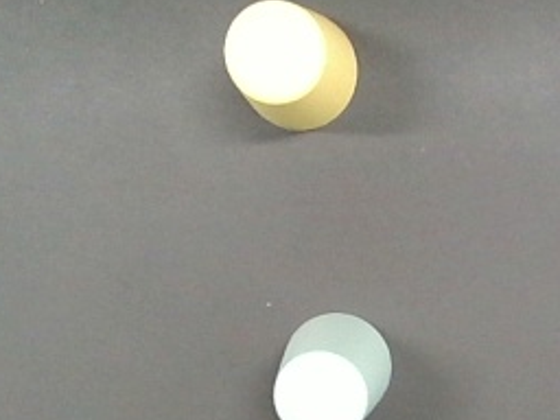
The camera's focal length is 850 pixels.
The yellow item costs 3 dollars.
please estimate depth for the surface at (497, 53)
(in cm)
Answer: about 56.0 cm
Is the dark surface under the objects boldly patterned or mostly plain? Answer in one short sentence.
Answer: The dark surface is mostly plain, with a few tiny pale specks.
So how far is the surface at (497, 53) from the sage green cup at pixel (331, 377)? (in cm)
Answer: about 23.9 cm
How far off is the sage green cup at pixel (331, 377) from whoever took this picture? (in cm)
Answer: about 49.6 cm
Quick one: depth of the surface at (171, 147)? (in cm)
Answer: about 60.2 cm
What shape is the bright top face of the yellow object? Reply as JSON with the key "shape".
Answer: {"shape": "circle"}
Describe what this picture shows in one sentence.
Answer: A yellow cup-like object and a pale blue-green one stand apart on a dark grey surface, seen from above.
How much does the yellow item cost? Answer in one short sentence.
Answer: The yellow item costs 3 dollars.
